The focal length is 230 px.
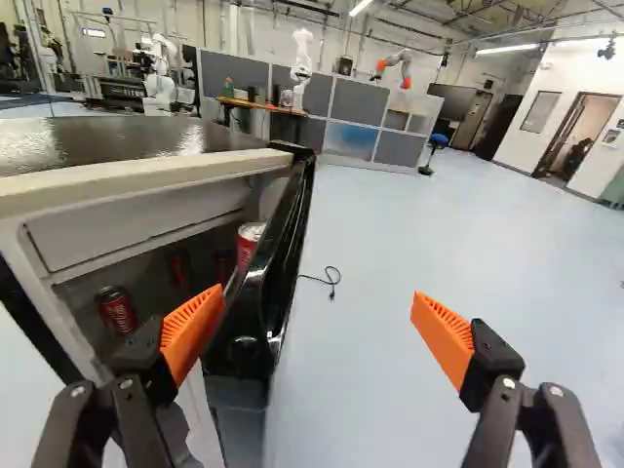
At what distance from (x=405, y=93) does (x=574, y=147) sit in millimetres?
5045

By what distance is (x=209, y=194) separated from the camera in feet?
1.49

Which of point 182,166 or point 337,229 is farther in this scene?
point 337,229

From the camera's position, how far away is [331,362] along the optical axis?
0.96 metres

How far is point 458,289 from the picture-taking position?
5.089 ft

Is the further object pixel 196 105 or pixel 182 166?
pixel 196 105

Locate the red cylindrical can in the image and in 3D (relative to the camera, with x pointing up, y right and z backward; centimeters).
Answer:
(115,309), at (-13.3, -41.8, -46.7)

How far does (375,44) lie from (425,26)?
1569 mm

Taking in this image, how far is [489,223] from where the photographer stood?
2.72 meters

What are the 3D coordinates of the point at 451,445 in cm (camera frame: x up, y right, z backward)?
(-67.9, 44.2, -77.2)

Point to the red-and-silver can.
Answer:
(251, 239)

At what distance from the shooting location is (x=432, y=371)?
1002 mm

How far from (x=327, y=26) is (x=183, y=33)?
12.801ft

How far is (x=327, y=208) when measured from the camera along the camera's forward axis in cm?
236.8

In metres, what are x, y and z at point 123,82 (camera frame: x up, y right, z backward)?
(3.028, -3.699, -4.226)

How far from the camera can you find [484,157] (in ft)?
24.53

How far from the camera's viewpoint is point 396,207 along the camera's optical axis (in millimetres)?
2715

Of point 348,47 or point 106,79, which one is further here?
point 348,47

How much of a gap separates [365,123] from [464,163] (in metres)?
4.37
